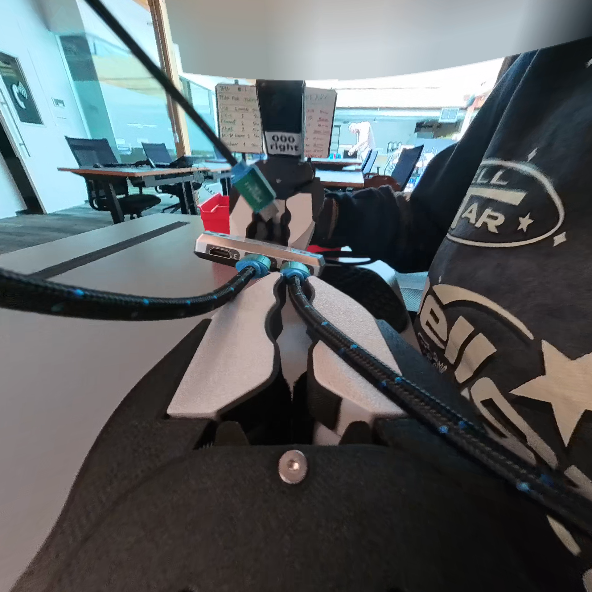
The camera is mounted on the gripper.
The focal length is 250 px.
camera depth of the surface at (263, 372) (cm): 7.4
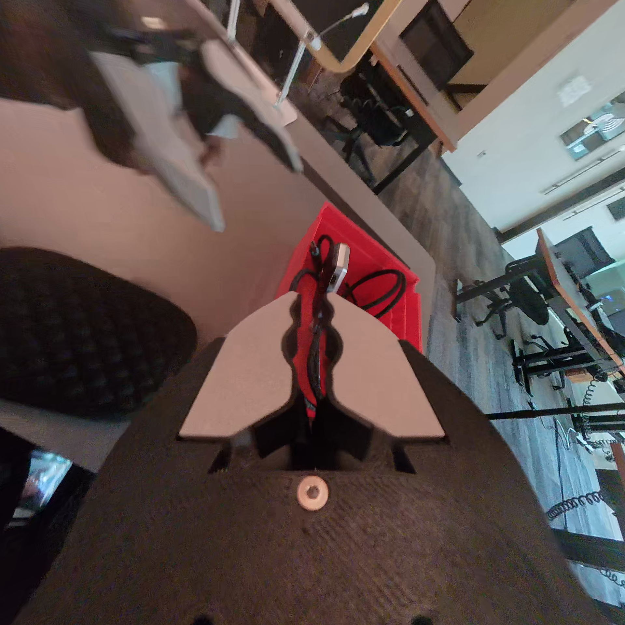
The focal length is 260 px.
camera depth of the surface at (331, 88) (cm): 270.0
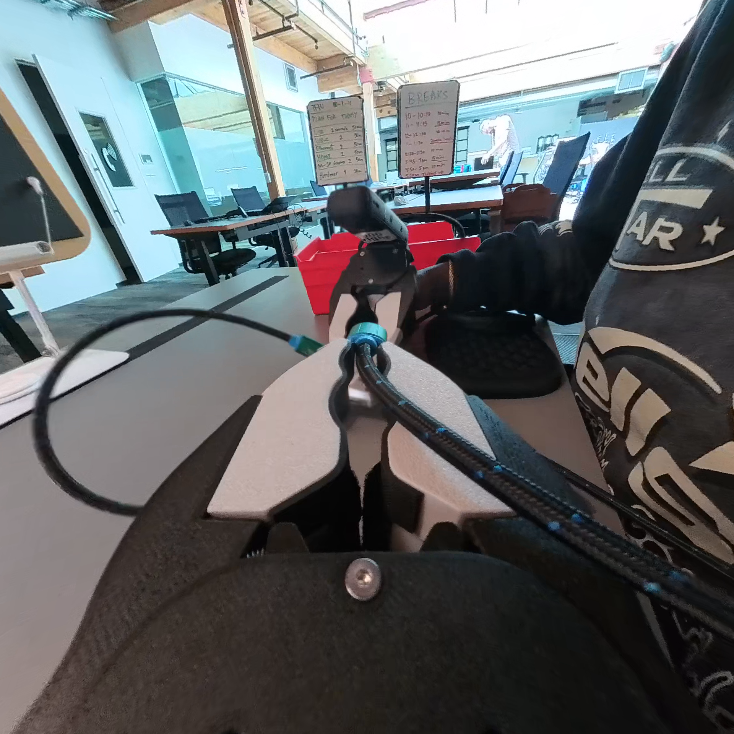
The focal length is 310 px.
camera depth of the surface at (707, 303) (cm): 14.2
